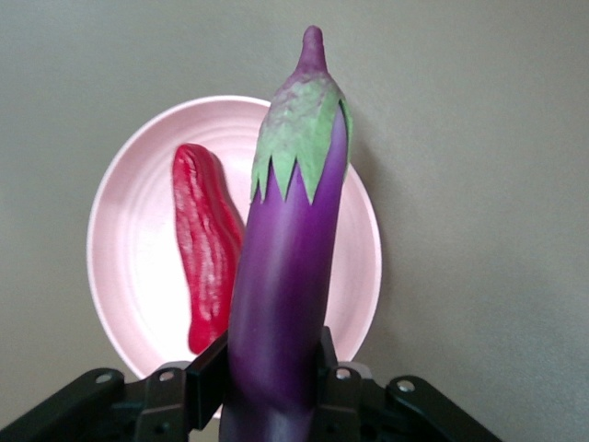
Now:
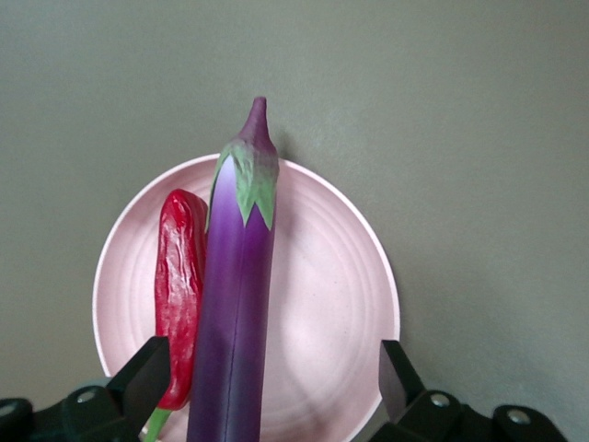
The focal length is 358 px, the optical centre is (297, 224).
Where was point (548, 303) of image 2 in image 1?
[545, 233]
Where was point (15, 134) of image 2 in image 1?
[15, 105]
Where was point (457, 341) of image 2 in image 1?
[448, 279]
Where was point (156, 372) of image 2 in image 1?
on the gripper
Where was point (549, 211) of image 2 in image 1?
[543, 135]
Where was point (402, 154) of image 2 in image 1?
[384, 88]
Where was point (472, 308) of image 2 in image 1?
[463, 244]
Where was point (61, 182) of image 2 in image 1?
[58, 148]
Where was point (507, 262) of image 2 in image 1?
[499, 193]
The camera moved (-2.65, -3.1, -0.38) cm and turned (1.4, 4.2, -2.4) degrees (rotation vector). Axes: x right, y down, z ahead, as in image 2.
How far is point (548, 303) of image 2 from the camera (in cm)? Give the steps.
Same point in image 1: (545, 233)
Lens distortion: small
Without the rotation = (545, 233) rotated by (-1.4, -4.2, 2.4) degrees = (508, 251)
Parallax in y = 251 - 303 = -52 px
Pixels from centre = 251 - 224 = 27 px
Depth = (focal length × move down - pixels from centre × move ahead) / parallax = (358 × (-3.1) - 27 × (-0.38)) / (-52) = (-1109.8 - (-10.26)) / (-52) = -1099.54 / (-52) = 21.1 cm
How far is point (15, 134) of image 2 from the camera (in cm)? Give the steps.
Same point in image 1: (15, 105)
Lens distortion: small
Without the rotation = (15, 105) rotated by (-1.4, -4.2, 2.4) degrees = (-22, 95)
Parallax in y = 95 - 134 = -39 px
Pixels from centre = 95 - 224 = -129 px
Depth = (focal length × move down - pixels from centre × move ahead) / parallax = (358 × (-3.1) - (-129) × (-0.38)) / (-39) = (-1109.8 - 49.02) / (-39) = -1158.82 / (-39) = 29.7 cm
